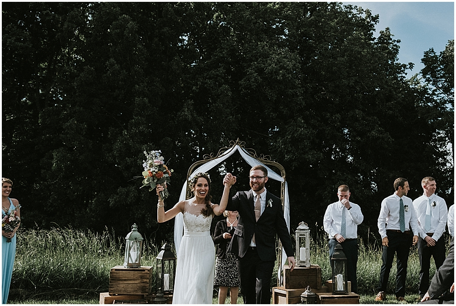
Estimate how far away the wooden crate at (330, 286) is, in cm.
591.4
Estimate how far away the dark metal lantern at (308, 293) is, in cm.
557.4
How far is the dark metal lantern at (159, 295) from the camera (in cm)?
560.9
